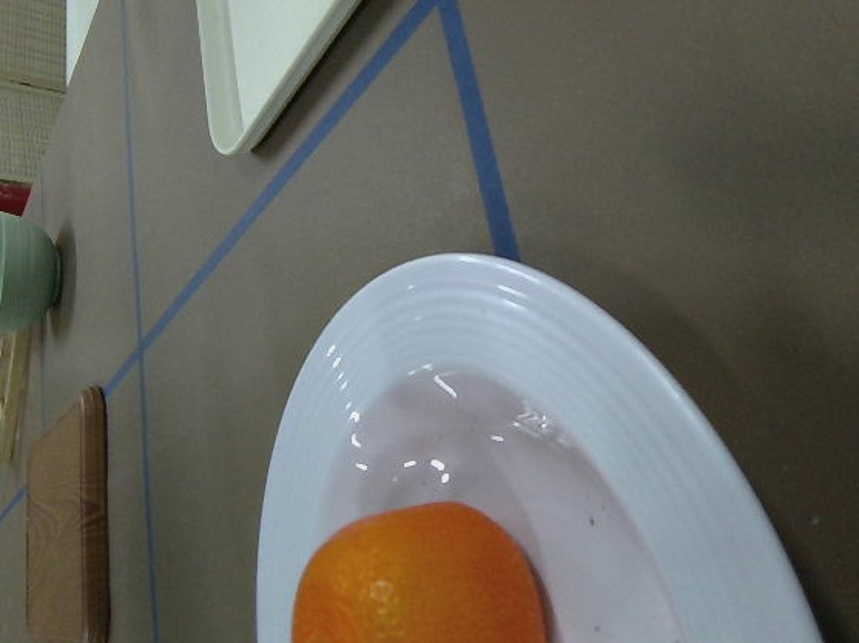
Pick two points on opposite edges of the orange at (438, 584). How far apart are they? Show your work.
Real size ≈ 6.3 cm
Edges: (299, 584), (534, 584)
Apparent size = 534 - 299 = 235 px
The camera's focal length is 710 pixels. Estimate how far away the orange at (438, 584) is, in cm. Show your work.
Distance = focal length * real size / apparent size = 710 * 6.3 / 235 = 19.0 cm
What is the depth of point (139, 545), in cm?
52.1
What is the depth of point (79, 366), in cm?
70.0
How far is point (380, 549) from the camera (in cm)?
18.2
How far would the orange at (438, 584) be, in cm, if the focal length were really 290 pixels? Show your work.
Distance = focal length * real size / apparent size = 290 * 6.3 / 235 = 7.8 cm
